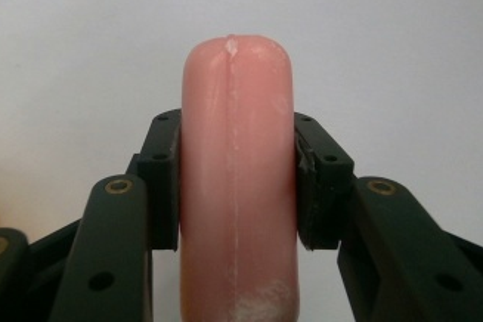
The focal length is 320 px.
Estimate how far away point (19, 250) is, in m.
0.06
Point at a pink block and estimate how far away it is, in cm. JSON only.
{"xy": [238, 182], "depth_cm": 7.7}
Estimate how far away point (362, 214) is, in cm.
6.9
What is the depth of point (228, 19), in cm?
22.4
